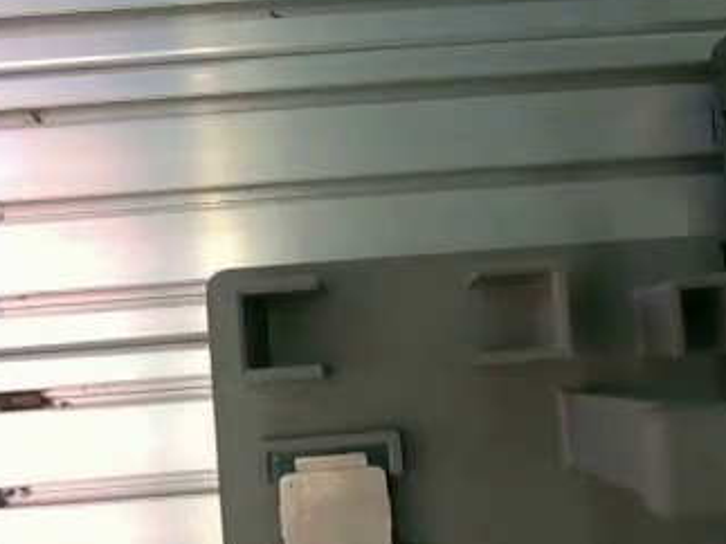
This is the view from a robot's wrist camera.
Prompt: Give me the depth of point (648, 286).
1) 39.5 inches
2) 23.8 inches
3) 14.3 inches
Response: 3) 14.3 inches

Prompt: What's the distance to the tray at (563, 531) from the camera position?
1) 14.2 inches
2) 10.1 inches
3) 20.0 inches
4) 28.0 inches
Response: 1) 14.2 inches

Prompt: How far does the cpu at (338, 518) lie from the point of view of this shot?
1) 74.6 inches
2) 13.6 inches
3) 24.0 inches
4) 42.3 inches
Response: 2) 13.6 inches

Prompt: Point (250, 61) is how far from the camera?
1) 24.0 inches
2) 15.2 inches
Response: 2) 15.2 inches

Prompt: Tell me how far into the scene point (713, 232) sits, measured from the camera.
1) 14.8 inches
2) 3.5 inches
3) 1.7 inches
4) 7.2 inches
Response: 1) 14.8 inches

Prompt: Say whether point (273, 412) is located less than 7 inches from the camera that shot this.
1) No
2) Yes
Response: 1) No

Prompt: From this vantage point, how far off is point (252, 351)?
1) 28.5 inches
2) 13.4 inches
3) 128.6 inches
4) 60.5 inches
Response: 2) 13.4 inches

